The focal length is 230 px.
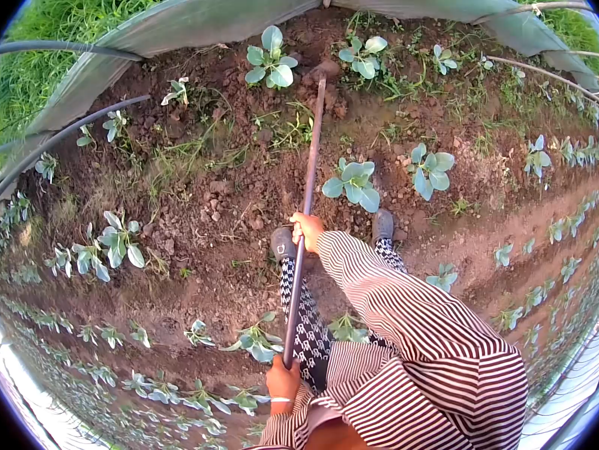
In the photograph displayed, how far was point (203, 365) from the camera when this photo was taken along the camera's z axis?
4.118 feet

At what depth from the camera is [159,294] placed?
3.699ft

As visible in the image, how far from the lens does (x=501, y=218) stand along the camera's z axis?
1.012m

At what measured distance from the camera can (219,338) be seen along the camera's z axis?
3.782ft

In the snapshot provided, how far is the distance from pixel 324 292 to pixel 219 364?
917 mm

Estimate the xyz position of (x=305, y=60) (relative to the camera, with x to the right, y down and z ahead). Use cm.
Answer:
(2.0, -71.2, 81.5)

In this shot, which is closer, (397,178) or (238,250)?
(397,178)

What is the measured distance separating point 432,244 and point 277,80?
1.077 m

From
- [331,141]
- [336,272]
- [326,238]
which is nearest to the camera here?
[336,272]

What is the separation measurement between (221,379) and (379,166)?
1.636m

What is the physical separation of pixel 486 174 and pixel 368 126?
71.4 centimetres

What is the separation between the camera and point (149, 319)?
1.089m

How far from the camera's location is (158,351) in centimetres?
121.9

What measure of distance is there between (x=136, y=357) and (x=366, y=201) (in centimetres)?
200.8

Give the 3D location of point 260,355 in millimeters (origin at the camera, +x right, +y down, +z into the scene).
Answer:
(-200, 671, 1030)

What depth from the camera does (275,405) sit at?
37.8 centimetres

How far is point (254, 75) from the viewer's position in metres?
0.740

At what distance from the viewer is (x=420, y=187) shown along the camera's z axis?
87.7 cm

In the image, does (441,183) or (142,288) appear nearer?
(441,183)

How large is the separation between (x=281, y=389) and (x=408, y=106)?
120.8cm

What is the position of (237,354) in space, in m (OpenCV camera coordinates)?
(-0.388, 0.816, 1.239)

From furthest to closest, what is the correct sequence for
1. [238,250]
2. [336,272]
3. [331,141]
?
[238,250] > [331,141] > [336,272]
